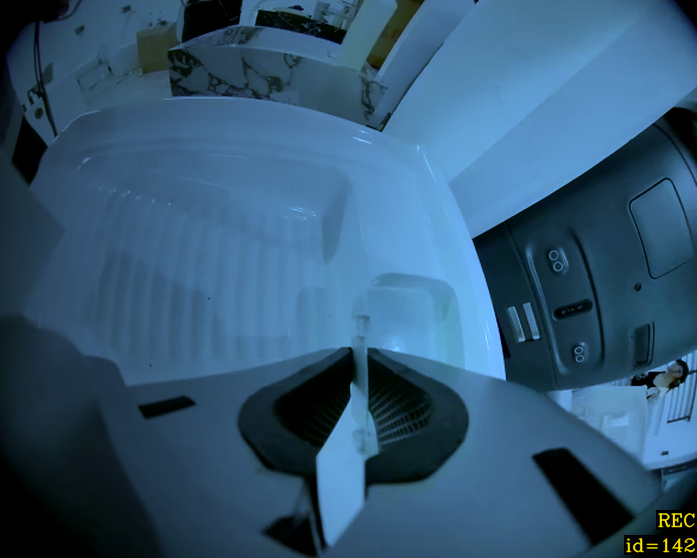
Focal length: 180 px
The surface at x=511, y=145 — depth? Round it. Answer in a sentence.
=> That's 5 in.
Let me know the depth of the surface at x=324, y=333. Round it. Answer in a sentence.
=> I'd say 6 in.
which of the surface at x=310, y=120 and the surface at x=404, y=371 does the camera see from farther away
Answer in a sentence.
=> The more distant is the surface at x=310, y=120.
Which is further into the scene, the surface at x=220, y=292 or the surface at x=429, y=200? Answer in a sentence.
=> The surface at x=429, y=200 is more distant.
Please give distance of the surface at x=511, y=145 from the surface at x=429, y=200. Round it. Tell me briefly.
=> Around 5 in, point to point.
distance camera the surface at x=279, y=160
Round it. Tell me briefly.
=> About 5 in from the camera.
